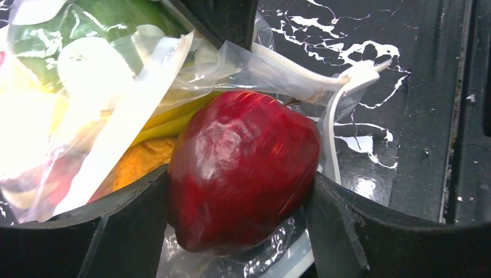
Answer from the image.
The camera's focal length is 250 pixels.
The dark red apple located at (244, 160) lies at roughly 10 cm from the camera.
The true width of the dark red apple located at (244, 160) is 7 cm.
